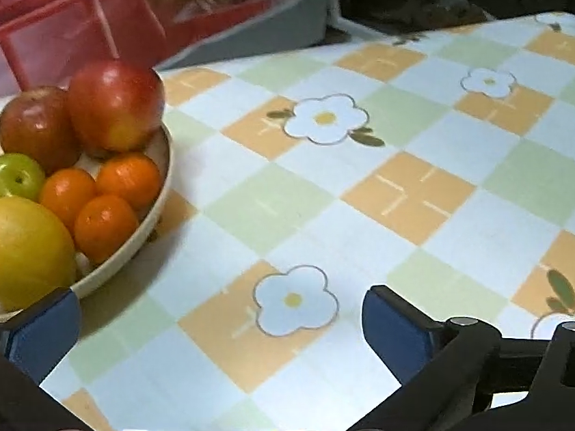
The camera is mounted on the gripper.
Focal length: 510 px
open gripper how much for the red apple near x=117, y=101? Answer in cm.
5.7 cm
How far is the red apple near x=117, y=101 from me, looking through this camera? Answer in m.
0.281 m
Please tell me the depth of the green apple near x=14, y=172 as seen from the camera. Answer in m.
0.293 m
